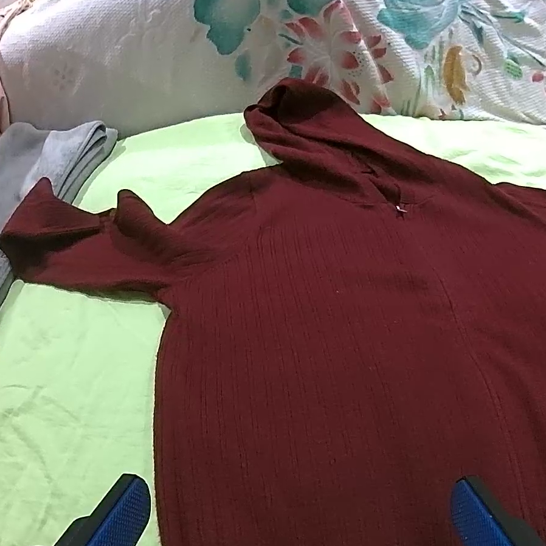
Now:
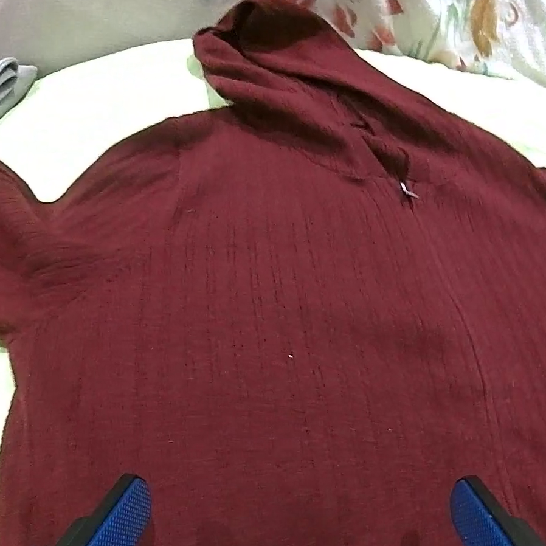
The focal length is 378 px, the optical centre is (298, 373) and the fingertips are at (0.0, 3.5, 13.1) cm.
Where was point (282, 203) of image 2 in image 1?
[323, 222]
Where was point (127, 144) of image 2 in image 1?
[219, 189]
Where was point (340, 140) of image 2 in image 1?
[355, 182]
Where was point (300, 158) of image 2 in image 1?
[331, 196]
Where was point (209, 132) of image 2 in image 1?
[271, 182]
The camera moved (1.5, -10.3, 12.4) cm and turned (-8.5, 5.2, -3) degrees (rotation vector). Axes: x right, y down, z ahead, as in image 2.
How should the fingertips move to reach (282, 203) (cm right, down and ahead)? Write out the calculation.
Match in image 1: (323, 222)
Lens distortion: too large to triangulate
Estimated depth: about 21.9 cm
Right of the camera: about -1.0 cm
Down from the camera: about -10.6 cm
From the fingertips = (right, down, depth) - fingertips = (-1.0, -10.6, 21.9) - (0.0, 3.5, 13.1) = (-1.0, -14.1, 8.8) cm
Is that point where the fingertips would close? no
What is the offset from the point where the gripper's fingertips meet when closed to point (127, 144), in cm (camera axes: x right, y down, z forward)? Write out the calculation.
Match in image 1: (219, 189)
Lens distortion: too large to triangulate
Estimated depth: about 22.7 cm
Right of the camera: about -13.0 cm
Down from the camera: about -17.4 cm
From the fingertips = (right, down, depth) - fingertips = (-13.0, -17.4, 22.7) - (0.0, 3.5, 13.1) = (-13.0, -20.9, 9.6) cm
Is that point where the fingertips would close? no
